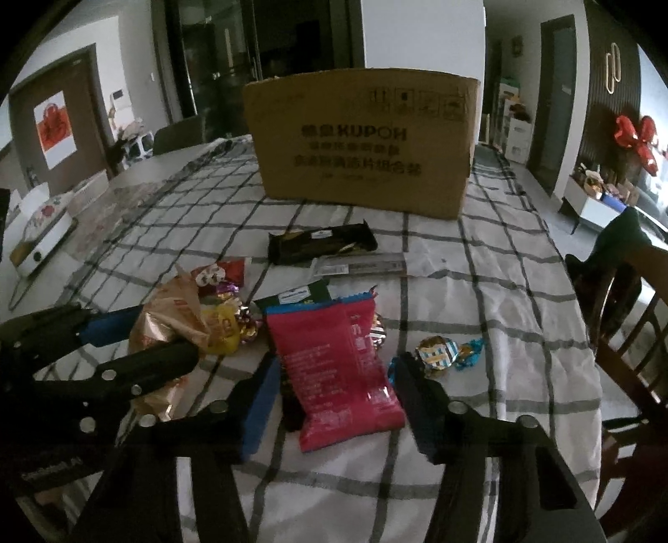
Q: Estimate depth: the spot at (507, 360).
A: approx. 135 millimeters
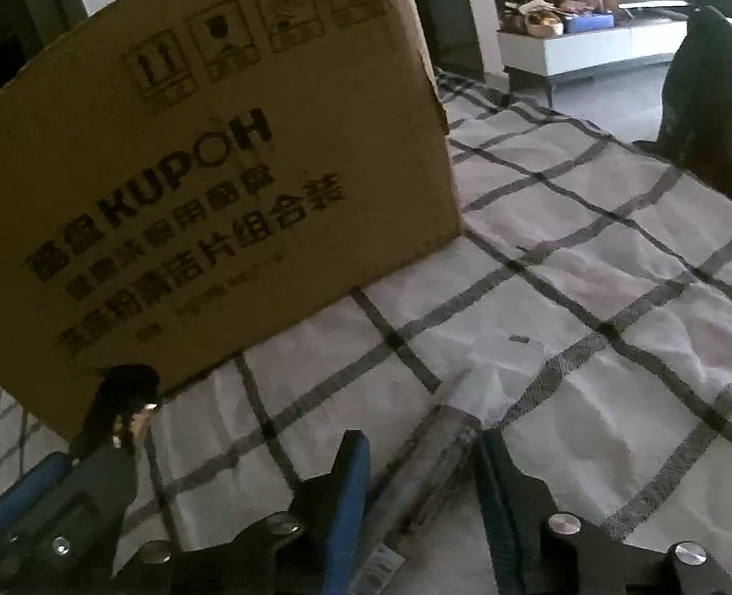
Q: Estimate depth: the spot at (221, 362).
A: approx. 188 millimeters
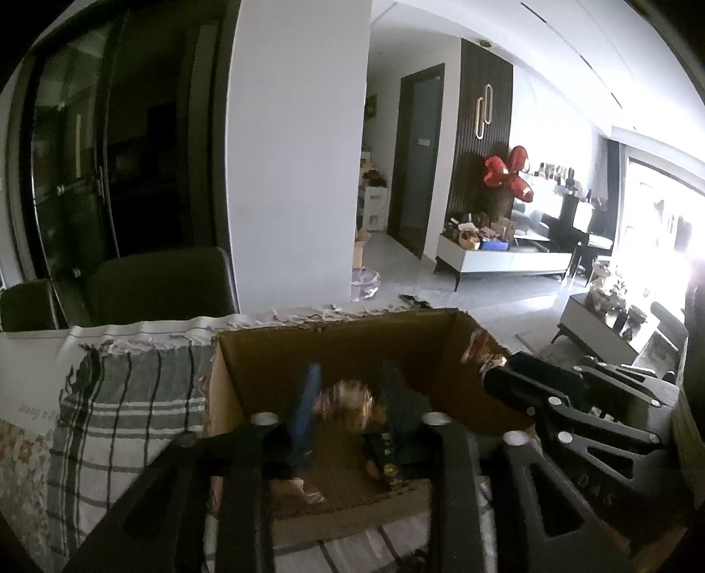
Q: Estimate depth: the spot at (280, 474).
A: approx. 65 millimeters
